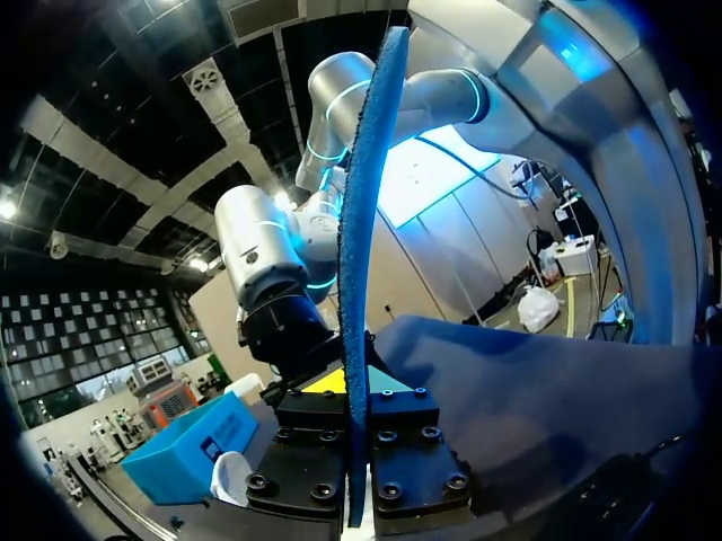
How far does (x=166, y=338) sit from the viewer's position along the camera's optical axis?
221.59 inches

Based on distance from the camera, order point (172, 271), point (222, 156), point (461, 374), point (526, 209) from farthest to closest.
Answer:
point (172, 271) → point (222, 156) → point (526, 209) → point (461, 374)

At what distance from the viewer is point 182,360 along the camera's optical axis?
5701 mm

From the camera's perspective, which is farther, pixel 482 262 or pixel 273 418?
pixel 482 262

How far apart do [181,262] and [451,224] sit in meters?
7.446

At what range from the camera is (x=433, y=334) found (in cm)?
58.8

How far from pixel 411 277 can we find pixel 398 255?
0.233 metres

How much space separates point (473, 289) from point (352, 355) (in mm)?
2387

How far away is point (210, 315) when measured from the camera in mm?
2269

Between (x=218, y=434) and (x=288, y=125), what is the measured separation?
213.13 inches

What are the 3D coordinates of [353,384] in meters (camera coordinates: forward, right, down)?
(0.074, -0.002, 0.036)

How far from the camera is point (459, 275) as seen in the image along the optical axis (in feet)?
7.087

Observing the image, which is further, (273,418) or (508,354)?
(273,418)

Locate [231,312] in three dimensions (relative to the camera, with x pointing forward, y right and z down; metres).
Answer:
(2.265, -1.354, 0.389)

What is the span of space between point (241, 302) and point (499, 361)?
36.9cm

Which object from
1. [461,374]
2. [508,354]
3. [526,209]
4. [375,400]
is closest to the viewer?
[375,400]

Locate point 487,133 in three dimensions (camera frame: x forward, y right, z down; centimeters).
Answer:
(38.4, 27.3, -30.2)

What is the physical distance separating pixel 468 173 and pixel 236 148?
443.9 cm

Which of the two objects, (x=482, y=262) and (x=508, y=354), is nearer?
(x=508, y=354)

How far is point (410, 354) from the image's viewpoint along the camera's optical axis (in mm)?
558

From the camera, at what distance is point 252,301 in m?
0.249

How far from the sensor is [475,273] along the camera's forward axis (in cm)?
217.6

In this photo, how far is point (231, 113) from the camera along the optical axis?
3017mm
